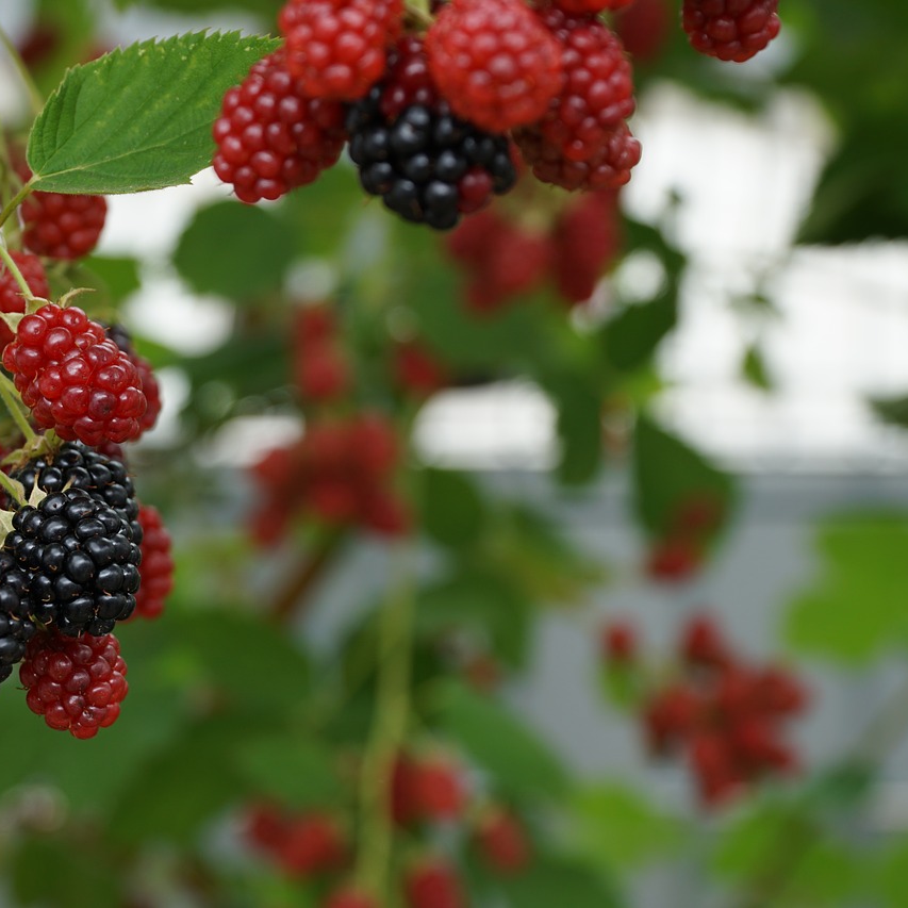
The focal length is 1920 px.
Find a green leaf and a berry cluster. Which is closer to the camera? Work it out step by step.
Green leaf: at (138, 113), depth ≈ 27.6 cm
Berry cluster: at (719, 713), depth ≈ 62.1 cm
Depths: 27.6 < 62.1
Closer: green leaf
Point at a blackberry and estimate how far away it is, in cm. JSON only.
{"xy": [423, 147], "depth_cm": 27.3}
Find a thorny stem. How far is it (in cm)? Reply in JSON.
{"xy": [384, 731], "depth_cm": 53.3}
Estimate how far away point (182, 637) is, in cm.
54.3
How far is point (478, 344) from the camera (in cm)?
54.3
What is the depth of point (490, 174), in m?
0.279
